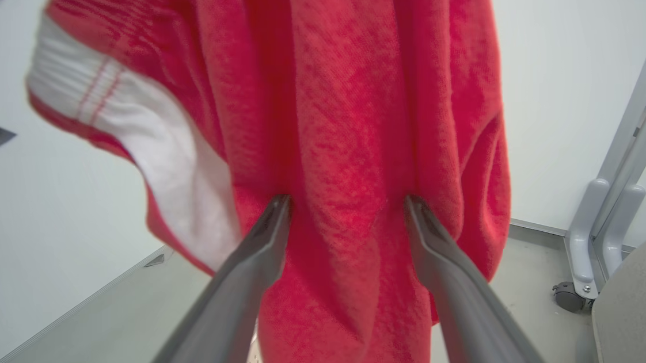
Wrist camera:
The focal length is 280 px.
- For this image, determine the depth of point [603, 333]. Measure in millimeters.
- 396 mm
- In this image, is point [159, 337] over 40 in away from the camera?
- No
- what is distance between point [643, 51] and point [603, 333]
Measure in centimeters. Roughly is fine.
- 51 cm
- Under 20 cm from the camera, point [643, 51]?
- No
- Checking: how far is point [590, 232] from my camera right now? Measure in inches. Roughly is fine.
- 25 in
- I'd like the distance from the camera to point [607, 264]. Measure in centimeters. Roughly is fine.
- 58 cm
